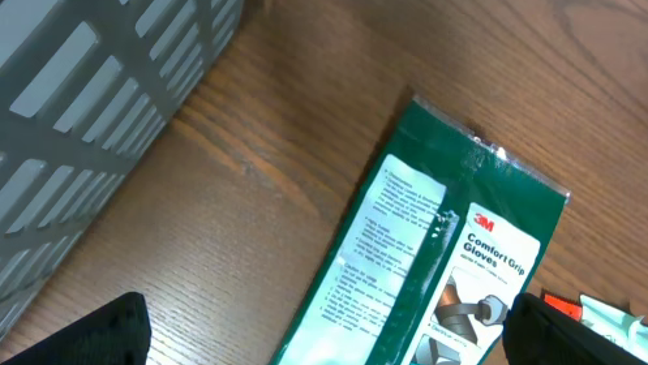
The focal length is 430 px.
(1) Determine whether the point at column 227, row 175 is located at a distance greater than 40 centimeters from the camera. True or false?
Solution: false
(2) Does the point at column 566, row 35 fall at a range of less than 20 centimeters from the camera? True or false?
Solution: false
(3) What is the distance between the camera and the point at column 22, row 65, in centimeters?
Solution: The camera is 8.7 centimeters from the point at column 22, row 65.
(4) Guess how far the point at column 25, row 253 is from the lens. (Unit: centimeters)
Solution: Looks like 16.1 centimeters.
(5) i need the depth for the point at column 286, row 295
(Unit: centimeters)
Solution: 28.9 centimeters.
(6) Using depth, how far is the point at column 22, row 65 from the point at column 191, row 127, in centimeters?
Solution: 20.4 centimeters
